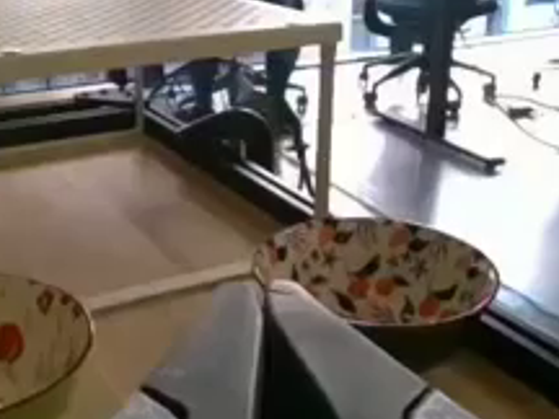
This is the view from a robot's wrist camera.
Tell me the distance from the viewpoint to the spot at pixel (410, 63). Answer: It's 3.80 m away.
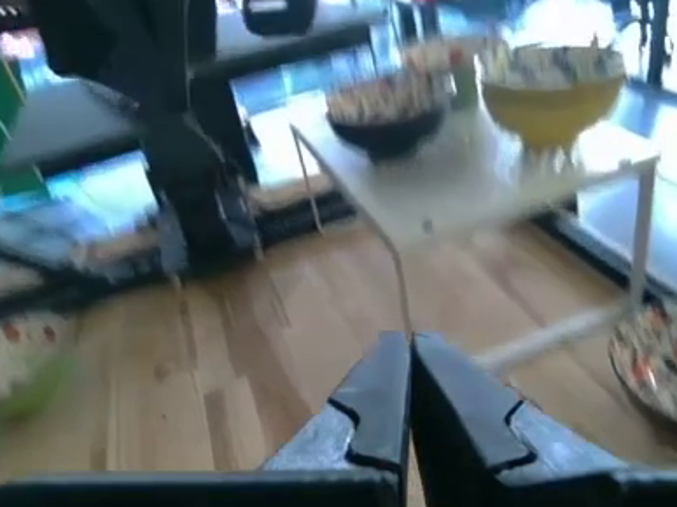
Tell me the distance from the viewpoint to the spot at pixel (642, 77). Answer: It's 3.23 m away.
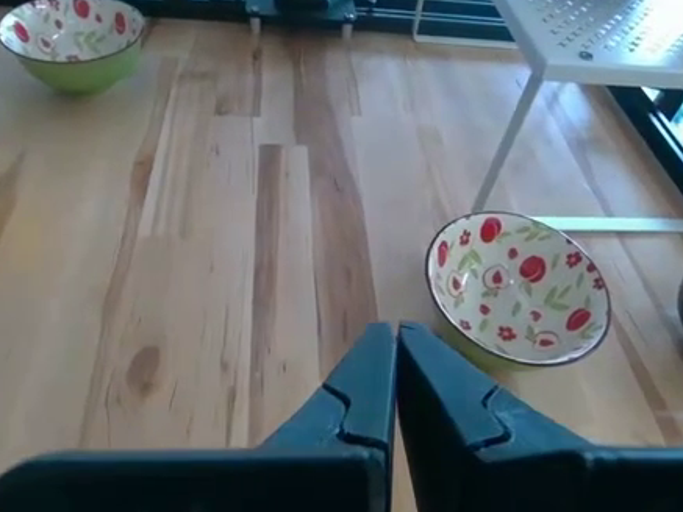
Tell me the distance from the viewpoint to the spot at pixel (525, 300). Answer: It's 0.37 m away.
